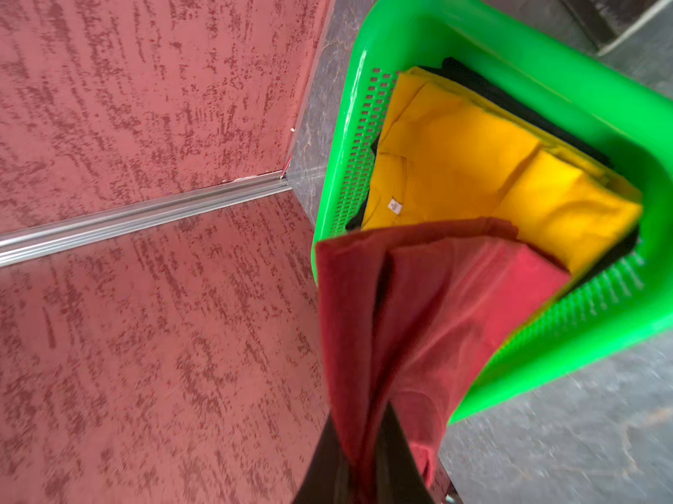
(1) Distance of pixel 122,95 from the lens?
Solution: approximately 38.3 cm
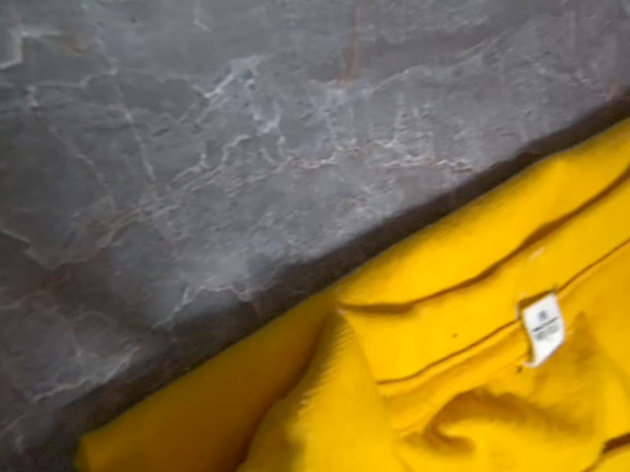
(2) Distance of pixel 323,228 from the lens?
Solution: approximately 12.7 cm
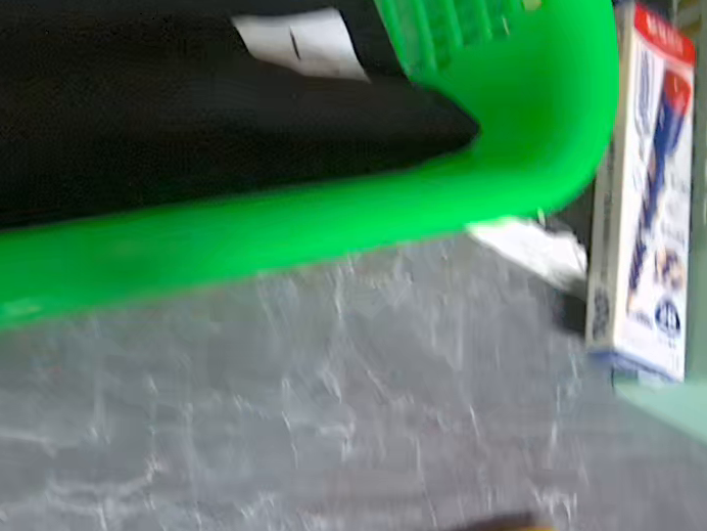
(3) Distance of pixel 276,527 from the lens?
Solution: approximately 25.8 cm
